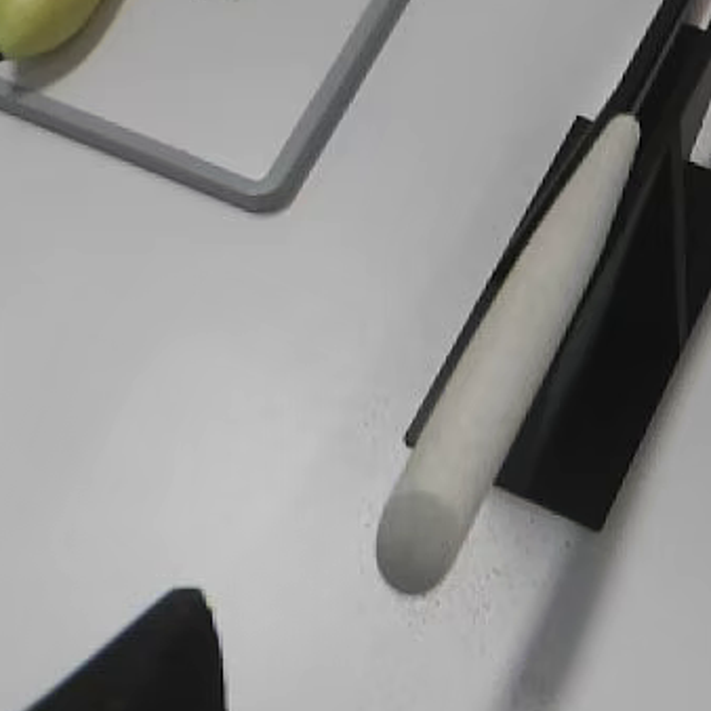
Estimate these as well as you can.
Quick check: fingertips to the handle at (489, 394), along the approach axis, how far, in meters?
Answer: 0.111 m from the fingertips.
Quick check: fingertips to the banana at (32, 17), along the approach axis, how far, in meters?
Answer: 0.330 m from the fingertips.
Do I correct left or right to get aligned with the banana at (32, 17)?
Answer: Confirmed: left.
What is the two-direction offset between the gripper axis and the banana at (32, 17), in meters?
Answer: It's 0.165 m left and 0.060 m up.
